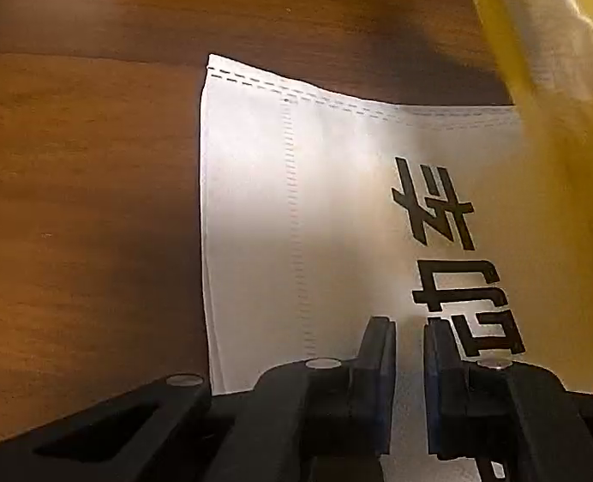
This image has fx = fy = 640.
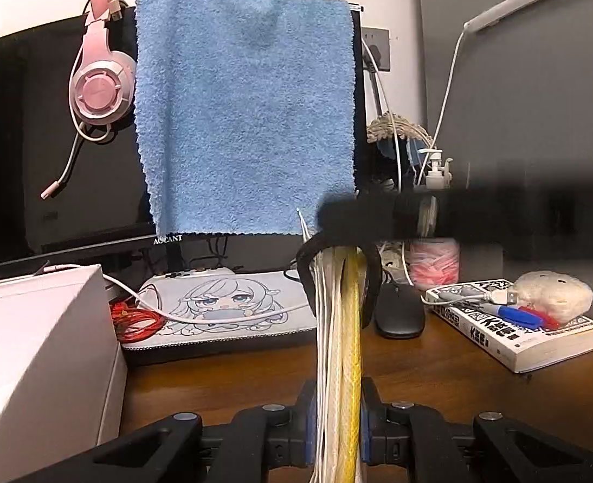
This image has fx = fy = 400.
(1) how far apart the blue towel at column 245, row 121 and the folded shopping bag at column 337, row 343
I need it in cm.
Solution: 45.8 centimeters
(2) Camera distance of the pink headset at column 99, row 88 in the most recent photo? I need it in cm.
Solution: 43.3 centimeters
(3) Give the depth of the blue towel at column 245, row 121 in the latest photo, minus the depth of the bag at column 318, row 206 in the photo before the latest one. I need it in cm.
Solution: 32.7 centimeters
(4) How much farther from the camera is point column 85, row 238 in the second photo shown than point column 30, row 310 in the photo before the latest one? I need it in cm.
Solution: 35.0 centimeters
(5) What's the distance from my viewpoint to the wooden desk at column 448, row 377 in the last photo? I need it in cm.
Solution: 31.9 centimeters
